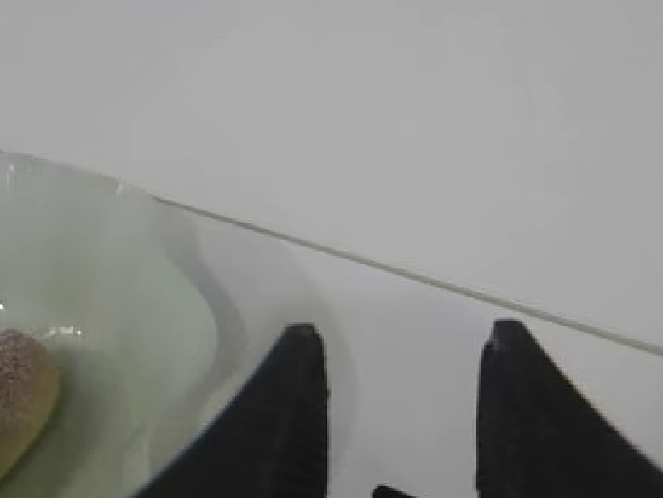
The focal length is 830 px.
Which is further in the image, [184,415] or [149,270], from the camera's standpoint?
[149,270]

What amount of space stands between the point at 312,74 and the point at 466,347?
191 mm

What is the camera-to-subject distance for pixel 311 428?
4.12 inches

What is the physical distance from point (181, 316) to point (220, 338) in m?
0.054

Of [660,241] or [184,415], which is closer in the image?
[184,415]

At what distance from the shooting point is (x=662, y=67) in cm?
41.5

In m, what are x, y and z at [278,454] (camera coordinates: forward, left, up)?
(0.086, 0.005, -0.020)

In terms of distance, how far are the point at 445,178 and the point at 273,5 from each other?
0.181 m

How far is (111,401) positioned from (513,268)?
16.6 centimetres

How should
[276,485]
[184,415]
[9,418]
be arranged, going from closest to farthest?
1. [276,485]
2. [184,415]
3. [9,418]

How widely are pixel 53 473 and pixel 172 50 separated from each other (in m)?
0.253

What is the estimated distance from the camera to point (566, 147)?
38.8cm

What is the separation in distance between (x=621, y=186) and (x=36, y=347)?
9.80 inches

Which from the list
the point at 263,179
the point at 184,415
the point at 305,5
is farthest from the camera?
the point at 305,5

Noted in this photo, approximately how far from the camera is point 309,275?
0.362m

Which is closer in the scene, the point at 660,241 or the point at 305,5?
the point at 660,241

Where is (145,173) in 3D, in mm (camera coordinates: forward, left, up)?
(418, 90, 38)

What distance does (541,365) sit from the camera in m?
0.103

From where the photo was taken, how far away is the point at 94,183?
0.338 m

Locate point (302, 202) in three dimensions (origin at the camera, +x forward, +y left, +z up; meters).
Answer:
(0.390, 0.013, 0.022)

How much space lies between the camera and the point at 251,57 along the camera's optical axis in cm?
46.6

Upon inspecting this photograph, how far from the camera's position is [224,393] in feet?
1.094

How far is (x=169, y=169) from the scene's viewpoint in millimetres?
417
